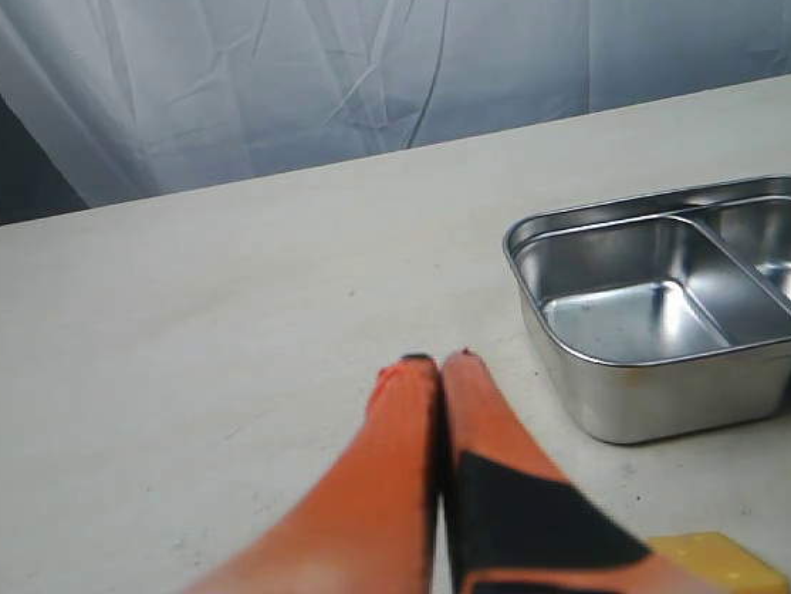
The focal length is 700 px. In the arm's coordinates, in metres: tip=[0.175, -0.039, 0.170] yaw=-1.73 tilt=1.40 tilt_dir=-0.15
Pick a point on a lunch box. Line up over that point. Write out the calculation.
Lunch box: pixel (661, 402)
Spot straight below the gripper: below the picture
Error right in the picture: about 0.098 m
Error up in the picture: about 0.151 m
Picture right, in the arm's axes = (cos(yaw), sin(yaw)) = (cos(-1.73), sin(-1.73)) = (-0.159, -0.987)
Picture up, in the arm's axes = (-sin(yaw), cos(yaw)) = (0.987, -0.159)
Move = error right * picture right + error up * picture up = 0.098 * (-0.159, -0.987) + 0.151 * (0.987, -0.159) = (0.133, -0.121) m
New position = tip + move = (0.175, -0.039) + (0.133, -0.121) = (0.308, -0.160) m
Length of the move = sqrt(0.133^2 + (-0.121)^2) = 0.180 m
Lined up before the move (within 0.02 m)? 0.180 >= 0.02, so no
